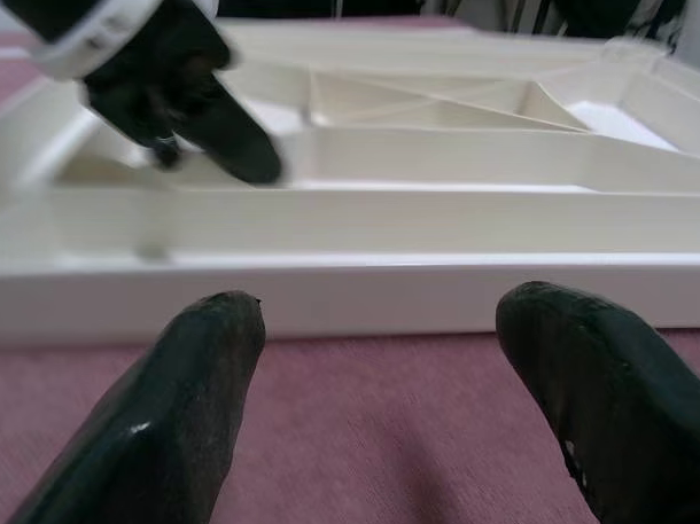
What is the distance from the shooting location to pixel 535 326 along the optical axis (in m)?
0.087

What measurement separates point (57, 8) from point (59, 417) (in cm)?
13.4

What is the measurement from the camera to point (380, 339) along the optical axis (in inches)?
6.95

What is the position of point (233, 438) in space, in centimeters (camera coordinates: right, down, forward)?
(-2.1, 3.2, 8.3)

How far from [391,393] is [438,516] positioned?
41 millimetres

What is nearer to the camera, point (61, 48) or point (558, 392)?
point (558, 392)

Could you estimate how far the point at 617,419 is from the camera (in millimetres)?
63

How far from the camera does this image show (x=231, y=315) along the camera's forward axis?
0.083 meters

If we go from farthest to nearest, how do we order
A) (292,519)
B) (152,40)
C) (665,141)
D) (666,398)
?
(665,141)
(152,40)
(292,519)
(666,398)

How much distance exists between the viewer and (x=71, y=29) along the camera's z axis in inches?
6.14

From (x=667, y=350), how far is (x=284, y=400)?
115mm

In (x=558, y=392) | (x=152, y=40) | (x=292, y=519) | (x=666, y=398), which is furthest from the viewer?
(x=152, y=40)

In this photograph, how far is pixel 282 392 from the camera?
155 mm

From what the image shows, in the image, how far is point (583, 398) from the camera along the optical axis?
70mm

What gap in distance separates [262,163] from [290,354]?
10.3cm

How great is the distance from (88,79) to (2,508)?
0.473 feet

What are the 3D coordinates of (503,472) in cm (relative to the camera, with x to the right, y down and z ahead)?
(4.7, 6.4, 14.1)

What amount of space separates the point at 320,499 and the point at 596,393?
3.50 inches

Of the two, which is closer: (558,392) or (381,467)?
(558,392)

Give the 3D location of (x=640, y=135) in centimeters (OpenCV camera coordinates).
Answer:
(23.5, -10.2, 36.8)

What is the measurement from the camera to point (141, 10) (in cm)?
15.9

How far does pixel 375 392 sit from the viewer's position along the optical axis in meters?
0.160
